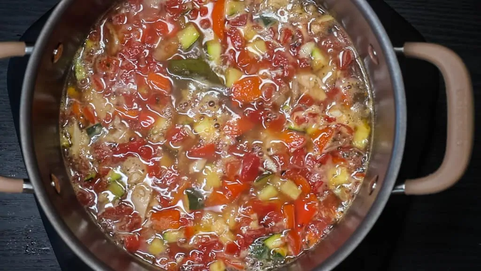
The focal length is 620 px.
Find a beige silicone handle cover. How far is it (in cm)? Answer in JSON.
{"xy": [454, 117], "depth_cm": 40.1}
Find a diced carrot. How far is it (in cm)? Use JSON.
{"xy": [247, 89], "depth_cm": 46.7}
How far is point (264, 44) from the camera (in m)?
0.470
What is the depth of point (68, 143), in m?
0.475
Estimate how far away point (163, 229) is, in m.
0.467
